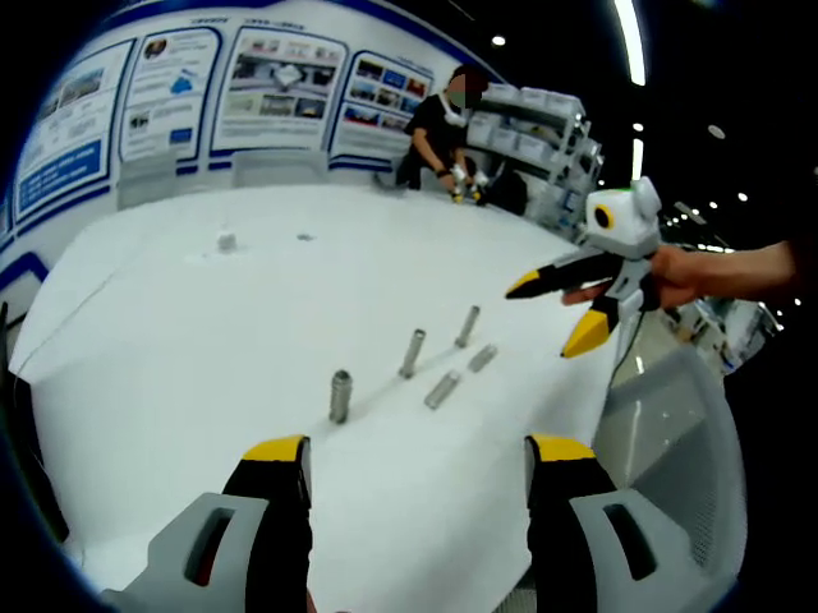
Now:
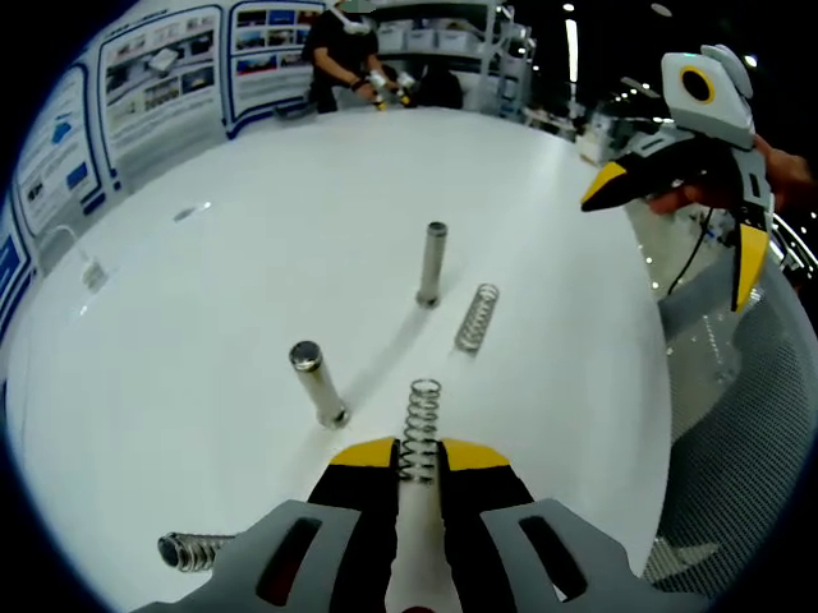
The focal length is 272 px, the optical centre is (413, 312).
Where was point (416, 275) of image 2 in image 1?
[457, 329]
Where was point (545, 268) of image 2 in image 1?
[531, 347]
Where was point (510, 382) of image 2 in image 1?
[491, 387]
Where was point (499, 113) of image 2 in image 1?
[555, 224]
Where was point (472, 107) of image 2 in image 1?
[532, 215]
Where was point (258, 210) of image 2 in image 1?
[367, 260]
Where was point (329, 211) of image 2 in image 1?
[414, 279]
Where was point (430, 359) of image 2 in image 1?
[455, 365]
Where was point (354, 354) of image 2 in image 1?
[420, 352]
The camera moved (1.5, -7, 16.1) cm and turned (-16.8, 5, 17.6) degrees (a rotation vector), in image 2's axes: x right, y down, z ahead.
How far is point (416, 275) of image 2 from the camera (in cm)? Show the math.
Same point in image 1: (457, 329)
Lens distortion: small
Corrected for the turn = (457, 329) rotated by (16.8, -5, -17.6) degrees = (425, 239)
Shift in y = 239 - 275 = -36 px
Pixels from centre = 239 - 312 = -73 px
Depth = (focal length * move down - pixels from centre * move ahead) / shift = (272 * (-7) - (-73) * 16.1) / (-36) = (-1904 - (-1175.3)) / (-36) = -728.7 / (-36) = 20.2 cm
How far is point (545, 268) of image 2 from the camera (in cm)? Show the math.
Same point in image 1: (531, 347)
Lens distortion: too large to triangulate
Depth by eye: about 22.5 cm
